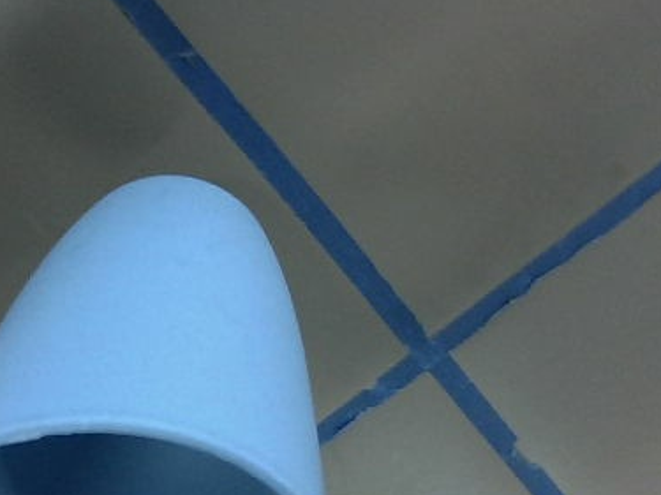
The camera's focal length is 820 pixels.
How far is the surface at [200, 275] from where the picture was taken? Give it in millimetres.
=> 165 mm
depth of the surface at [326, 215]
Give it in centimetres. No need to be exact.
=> 28 cm
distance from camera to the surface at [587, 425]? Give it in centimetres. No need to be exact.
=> 33 cm
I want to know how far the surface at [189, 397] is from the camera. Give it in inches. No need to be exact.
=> 5 in
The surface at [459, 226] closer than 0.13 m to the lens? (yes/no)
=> No
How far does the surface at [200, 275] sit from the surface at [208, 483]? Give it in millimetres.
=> 54 mm
